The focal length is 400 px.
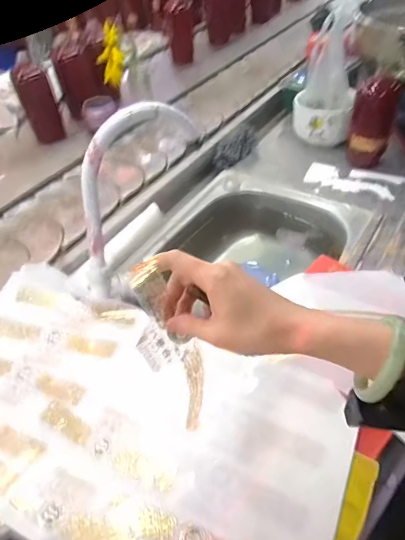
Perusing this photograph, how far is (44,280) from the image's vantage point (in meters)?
0.619

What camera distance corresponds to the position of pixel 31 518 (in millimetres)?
413

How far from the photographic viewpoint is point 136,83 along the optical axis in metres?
1.015

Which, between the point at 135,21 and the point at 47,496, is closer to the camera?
the point at 47,496

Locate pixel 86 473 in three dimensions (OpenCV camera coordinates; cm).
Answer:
(-13.0, 22.9, 45.2)

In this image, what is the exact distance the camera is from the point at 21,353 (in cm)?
56.3

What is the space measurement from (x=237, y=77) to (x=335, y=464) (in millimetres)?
1094

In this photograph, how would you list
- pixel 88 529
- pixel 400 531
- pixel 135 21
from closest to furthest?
pixel 88 529 → pixel 400 531 → pixel 135 21

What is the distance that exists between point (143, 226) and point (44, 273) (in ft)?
0.659

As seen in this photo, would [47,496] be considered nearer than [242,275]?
No

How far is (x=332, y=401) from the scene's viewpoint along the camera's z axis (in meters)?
0.475

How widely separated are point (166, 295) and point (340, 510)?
11.00 inches

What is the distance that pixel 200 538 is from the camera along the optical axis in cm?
40.0

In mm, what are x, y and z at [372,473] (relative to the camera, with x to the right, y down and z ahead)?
(181, 216, 428)

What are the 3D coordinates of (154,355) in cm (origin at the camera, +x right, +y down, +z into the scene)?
(-4.7, 8.4, 39.4)

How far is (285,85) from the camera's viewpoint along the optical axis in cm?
103.7

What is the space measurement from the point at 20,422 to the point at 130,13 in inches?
64.56

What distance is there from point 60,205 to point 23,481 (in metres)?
0.511

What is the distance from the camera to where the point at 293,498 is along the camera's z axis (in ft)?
1.353

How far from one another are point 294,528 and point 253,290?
25.0 centimetres

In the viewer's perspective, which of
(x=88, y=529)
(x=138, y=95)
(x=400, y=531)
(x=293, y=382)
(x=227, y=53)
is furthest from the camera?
(x=227, y=53)

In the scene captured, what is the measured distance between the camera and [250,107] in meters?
1.031

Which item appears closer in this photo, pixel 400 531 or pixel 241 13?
pixel 400 531
